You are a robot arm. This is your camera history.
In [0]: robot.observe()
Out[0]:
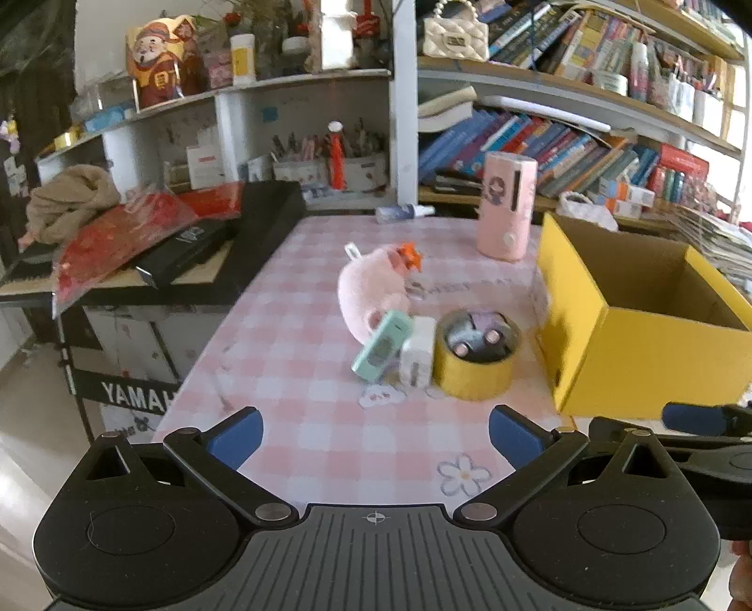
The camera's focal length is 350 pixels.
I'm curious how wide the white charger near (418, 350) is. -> 29 mm
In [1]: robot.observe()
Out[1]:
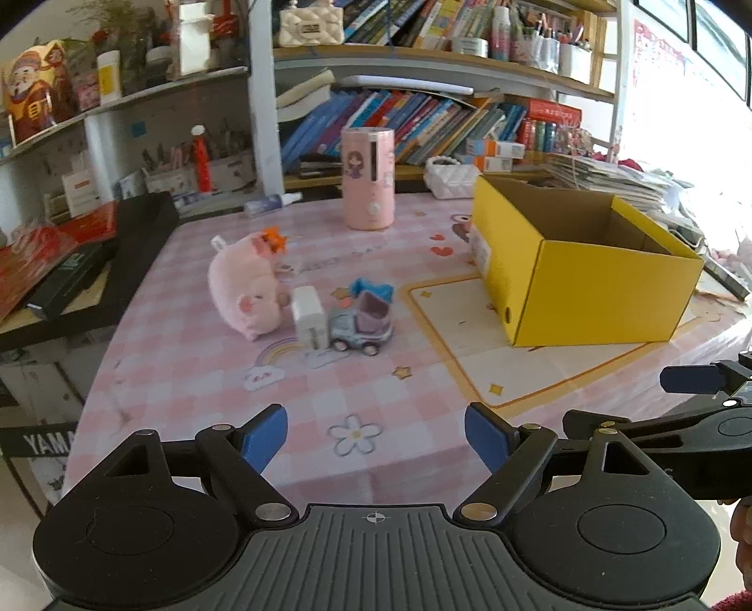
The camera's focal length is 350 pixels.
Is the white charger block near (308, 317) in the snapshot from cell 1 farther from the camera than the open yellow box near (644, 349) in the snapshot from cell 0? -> yes
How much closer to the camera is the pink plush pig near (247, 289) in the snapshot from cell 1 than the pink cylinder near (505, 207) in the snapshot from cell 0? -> 152 mm
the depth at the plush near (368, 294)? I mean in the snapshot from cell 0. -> 336 mm
